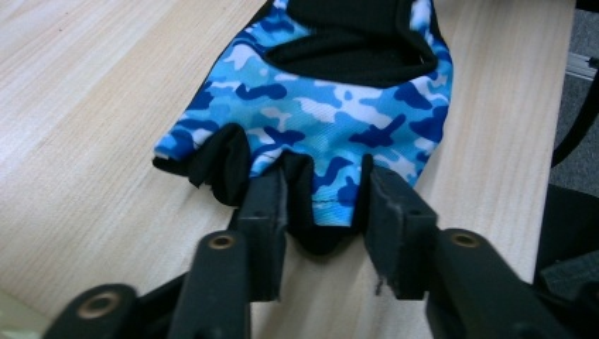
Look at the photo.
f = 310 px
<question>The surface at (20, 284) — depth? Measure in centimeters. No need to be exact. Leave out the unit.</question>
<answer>10</answer>
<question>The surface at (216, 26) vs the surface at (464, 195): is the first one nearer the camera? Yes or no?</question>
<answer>no</answer>
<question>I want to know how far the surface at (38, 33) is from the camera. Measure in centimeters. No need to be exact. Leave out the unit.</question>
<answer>15</answer>
